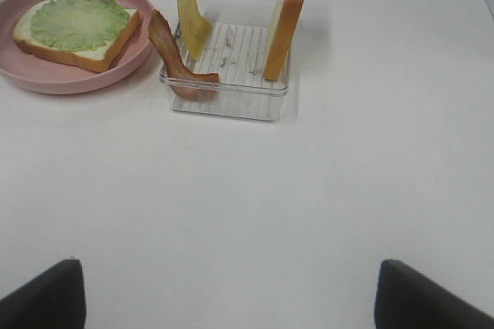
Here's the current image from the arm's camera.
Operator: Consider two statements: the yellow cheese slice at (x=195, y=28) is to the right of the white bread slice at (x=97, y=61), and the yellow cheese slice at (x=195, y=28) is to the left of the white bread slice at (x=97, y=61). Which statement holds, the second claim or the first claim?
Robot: the first claim
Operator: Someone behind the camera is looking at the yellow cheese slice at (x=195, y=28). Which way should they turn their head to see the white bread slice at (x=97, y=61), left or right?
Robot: left
